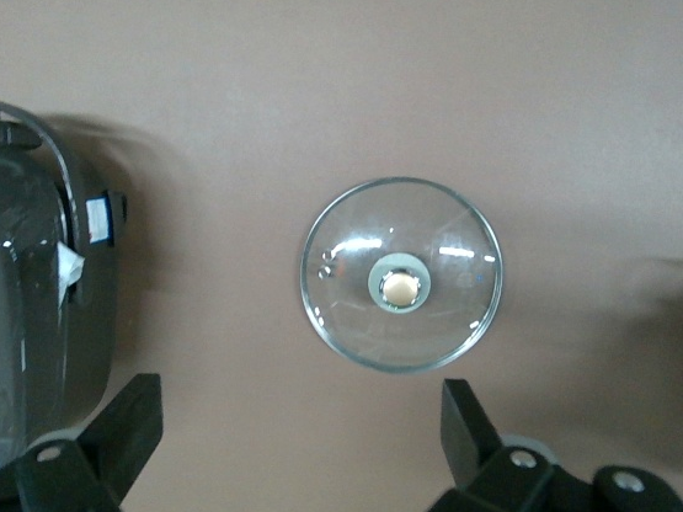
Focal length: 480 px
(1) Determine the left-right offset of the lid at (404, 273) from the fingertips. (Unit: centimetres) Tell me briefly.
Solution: The left/right gap between the gripper fingers and the lid at (404, 273) measures 8.8 cm right.
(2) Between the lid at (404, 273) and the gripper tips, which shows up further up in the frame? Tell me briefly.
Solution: In the frame, the lid at (404, 273) appears further up.
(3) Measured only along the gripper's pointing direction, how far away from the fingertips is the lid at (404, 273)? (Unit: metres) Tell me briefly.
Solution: To be level with the lid at (404, 273), the gripper must still advance 0.355 m.
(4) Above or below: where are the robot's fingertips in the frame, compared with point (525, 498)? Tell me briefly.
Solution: In the frame, the robot's fingertips are above point (525, 498).
